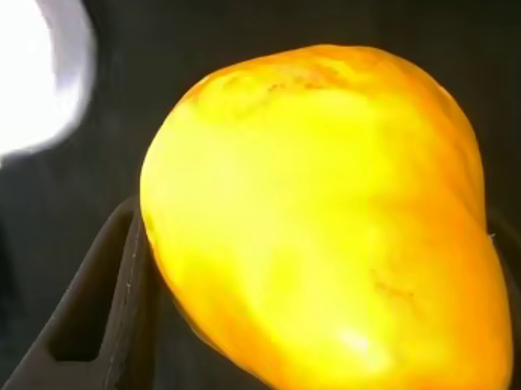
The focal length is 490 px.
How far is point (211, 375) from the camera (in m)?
0.289
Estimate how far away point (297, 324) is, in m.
0.070
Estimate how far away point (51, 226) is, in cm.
26.1
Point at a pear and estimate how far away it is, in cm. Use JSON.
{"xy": [316, 243], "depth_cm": 7.1}
